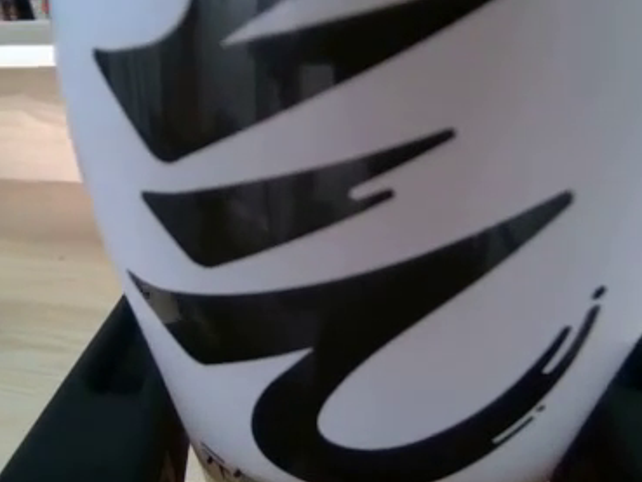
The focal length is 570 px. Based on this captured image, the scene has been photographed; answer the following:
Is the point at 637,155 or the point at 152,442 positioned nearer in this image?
the point at 637,155

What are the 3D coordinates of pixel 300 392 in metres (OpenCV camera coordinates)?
(-0.002, 0.017, 0.065)

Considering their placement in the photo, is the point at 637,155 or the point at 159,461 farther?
the point at 159,461

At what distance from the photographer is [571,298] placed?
2.32 inches

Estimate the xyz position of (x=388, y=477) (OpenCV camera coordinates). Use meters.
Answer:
(0.009, 0.030, 0.072)

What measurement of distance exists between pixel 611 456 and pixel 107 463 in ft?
0.21

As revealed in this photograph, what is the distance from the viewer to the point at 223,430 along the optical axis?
74mm

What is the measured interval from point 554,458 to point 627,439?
0.01 metres

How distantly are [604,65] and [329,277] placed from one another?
30 millimetres

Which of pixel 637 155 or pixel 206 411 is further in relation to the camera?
pixel 206 411

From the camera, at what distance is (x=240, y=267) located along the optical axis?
0.187 ft

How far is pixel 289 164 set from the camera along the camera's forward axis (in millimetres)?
51

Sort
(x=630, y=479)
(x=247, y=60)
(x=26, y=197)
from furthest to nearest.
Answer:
(x=26, y=197) > (x=630, y=479) > (x=247, y=60)

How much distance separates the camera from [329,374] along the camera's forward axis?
63 millimetres

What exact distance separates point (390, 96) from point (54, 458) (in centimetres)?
5.9

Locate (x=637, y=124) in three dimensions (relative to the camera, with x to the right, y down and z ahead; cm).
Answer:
(2.8, -1.0, 5.0)

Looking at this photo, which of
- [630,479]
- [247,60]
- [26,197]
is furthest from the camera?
[26,197]

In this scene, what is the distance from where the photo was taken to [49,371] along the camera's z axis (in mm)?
364

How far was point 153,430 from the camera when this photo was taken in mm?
75

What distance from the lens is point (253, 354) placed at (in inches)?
2.48

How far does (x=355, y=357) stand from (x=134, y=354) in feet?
0.14

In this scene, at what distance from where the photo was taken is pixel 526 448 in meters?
0.07

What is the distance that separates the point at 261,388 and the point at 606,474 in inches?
1.87
